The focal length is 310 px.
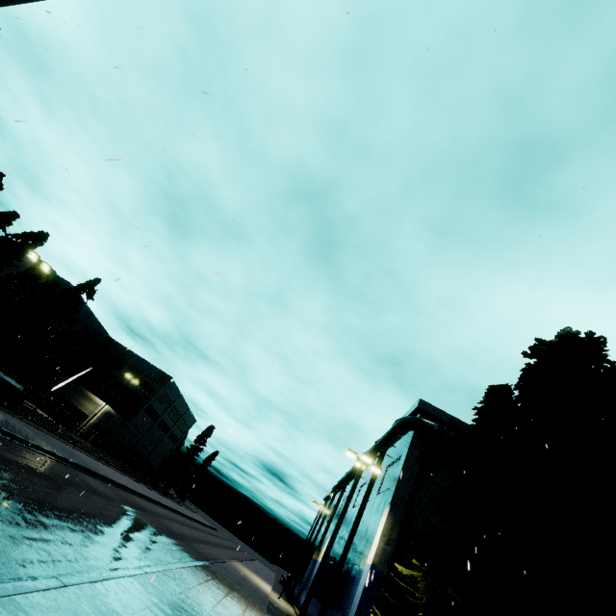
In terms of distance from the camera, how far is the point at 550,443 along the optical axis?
34.8 feet

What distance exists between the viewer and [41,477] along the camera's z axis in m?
14.6

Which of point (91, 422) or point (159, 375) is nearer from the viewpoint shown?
point (91, 422)

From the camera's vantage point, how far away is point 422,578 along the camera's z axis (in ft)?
42.6

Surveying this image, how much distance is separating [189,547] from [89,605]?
76.5 feet

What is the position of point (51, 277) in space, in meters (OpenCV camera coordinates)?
(-38.75, -4.58, 46.53)

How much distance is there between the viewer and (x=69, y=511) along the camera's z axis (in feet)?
42.2

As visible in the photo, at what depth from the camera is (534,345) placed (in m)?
14.0

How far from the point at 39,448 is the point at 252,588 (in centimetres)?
2043

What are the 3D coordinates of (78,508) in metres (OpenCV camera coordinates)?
(-10.49, 9.17, 14.08)

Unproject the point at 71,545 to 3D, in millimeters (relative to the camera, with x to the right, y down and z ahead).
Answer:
(-7618, 7649, 9930)

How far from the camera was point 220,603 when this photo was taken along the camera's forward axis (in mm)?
14688

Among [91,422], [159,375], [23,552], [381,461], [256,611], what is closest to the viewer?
[23,552]

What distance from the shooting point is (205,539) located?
39469mm

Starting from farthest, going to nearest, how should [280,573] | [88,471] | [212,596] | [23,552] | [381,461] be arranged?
[280,573] → [381,461] → [88,471] → [212,596] → [23,552]

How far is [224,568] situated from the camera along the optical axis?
25672mm

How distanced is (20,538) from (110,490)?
1985cm

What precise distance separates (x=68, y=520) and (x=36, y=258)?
85.8ft

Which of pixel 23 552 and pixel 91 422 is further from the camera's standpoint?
pixel 91 422

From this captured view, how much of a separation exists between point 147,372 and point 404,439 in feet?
165

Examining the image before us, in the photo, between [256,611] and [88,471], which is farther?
[88,471]

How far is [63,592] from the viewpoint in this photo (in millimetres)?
6551

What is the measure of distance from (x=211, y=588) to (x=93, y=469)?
16.6 meters
